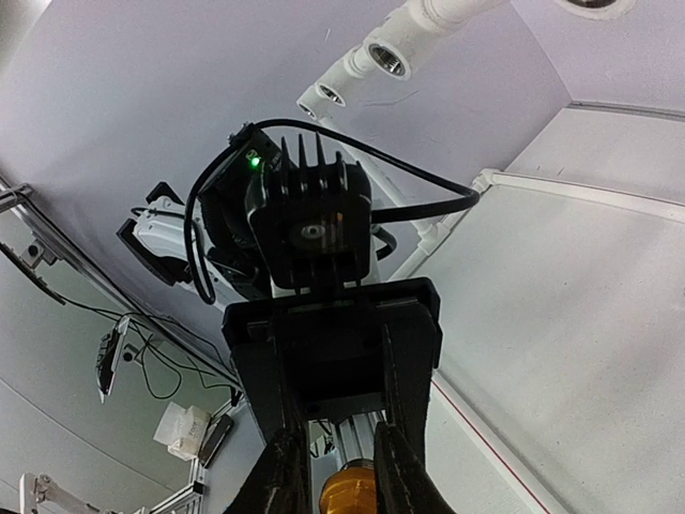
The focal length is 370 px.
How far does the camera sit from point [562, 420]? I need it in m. about 0.326 m
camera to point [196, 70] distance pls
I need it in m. about 0.594 m
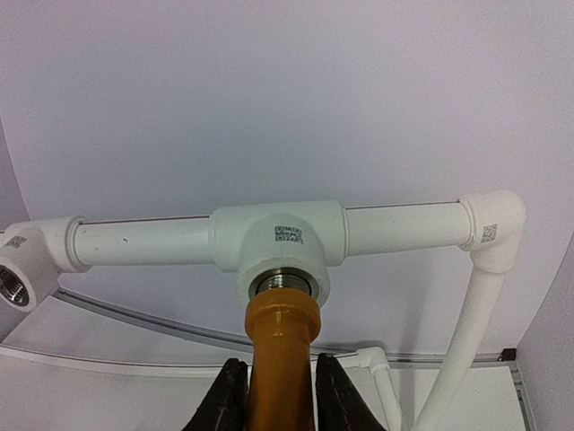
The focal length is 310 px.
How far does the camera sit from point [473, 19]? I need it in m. about 0.262 m
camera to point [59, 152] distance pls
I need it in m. about 0.509 m
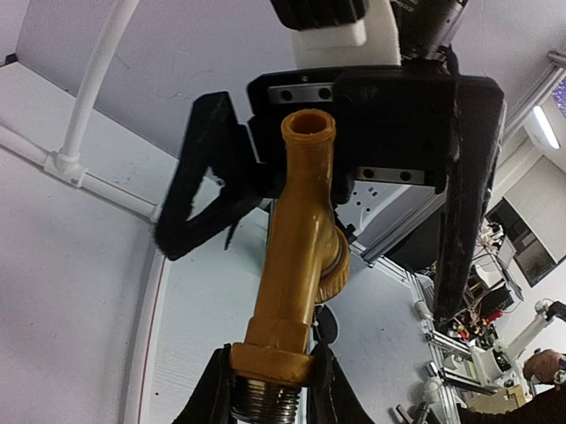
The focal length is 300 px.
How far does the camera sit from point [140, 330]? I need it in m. about 0.320 m
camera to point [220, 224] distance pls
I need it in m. about 0.144 m
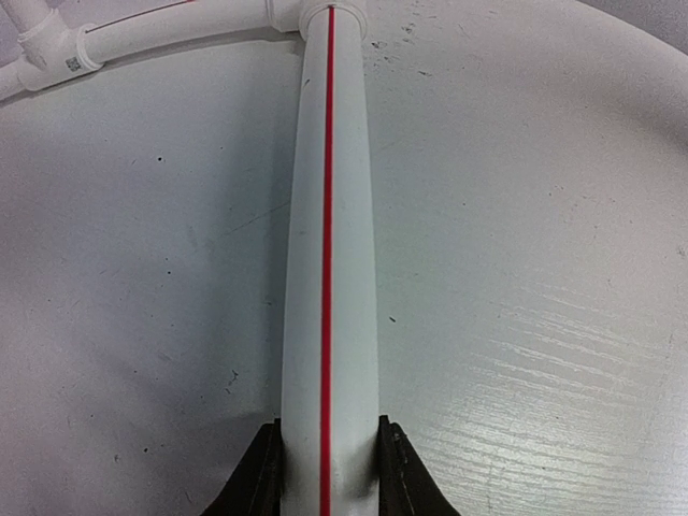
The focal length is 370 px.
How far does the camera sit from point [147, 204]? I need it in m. about 0.137 m
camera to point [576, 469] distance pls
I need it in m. about 0.085 m
